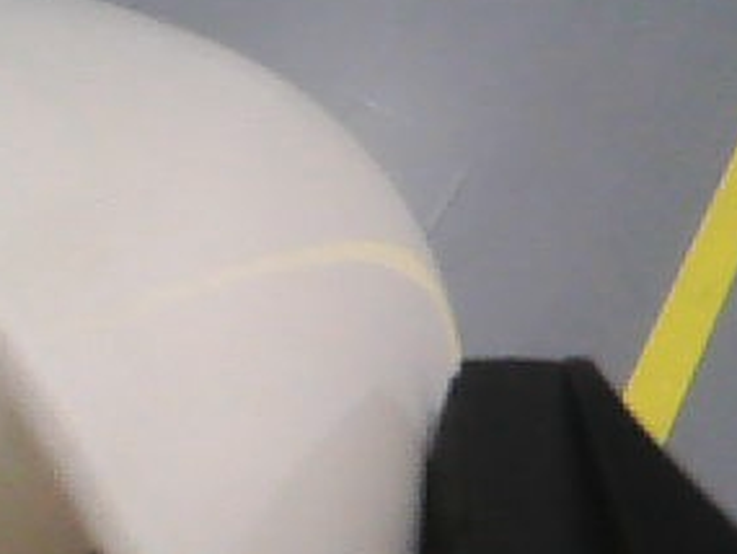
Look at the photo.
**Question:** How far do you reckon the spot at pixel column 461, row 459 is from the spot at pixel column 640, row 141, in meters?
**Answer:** Just about 1.410 m.

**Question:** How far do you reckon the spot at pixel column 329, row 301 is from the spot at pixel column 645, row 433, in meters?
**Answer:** Just about 0.029 m.

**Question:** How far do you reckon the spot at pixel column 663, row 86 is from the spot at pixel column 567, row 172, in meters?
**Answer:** Just about 0.180 m.

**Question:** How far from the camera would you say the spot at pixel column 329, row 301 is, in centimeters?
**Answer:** Around 11.3 cm.

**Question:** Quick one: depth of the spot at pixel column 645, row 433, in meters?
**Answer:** Close to 0.108 m.

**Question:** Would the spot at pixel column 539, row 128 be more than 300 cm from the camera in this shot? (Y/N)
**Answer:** N.

